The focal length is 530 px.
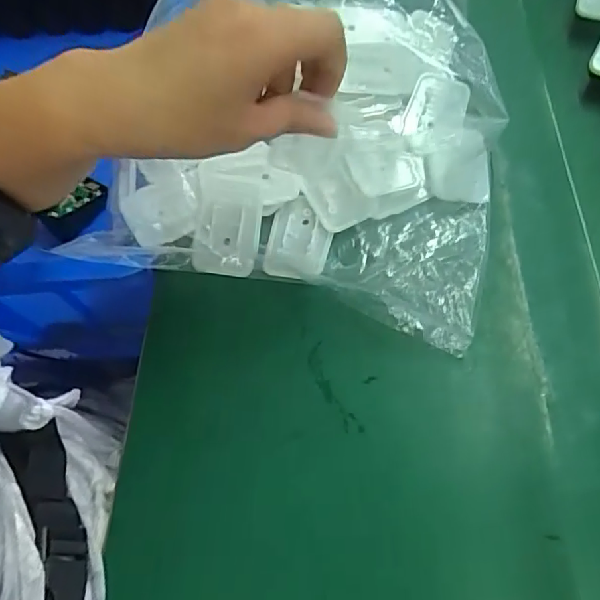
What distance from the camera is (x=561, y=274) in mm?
328

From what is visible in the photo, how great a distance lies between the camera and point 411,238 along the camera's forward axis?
0.356 m

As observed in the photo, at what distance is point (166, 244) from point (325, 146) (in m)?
0.129

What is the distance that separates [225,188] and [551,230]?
0.733 feet

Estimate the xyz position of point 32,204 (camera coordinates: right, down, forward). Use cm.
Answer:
(-13.5, -4.9, 27.8)

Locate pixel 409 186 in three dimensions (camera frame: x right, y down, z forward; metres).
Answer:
(0.077, -0.080, 0.363)

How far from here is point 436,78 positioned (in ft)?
1.232

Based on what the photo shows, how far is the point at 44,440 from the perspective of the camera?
0.336 m

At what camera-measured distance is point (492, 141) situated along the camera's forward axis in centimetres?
35.1

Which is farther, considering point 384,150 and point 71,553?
point 384,150

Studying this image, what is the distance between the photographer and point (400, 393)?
313 mm

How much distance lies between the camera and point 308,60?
0.756 ft

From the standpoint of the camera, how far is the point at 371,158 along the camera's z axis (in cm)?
37.2

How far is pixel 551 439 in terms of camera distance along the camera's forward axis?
28.7 centimetres

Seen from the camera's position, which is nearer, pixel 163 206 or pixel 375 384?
pixel 375 384

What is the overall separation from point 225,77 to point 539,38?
0.375m

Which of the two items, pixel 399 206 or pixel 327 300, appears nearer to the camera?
pixel 327 300

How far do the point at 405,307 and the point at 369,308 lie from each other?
0.022 meters

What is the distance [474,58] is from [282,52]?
0.602 feet

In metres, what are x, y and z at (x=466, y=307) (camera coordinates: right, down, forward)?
(0.103, 0.005, 0.320)

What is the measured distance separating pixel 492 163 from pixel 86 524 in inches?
13.25
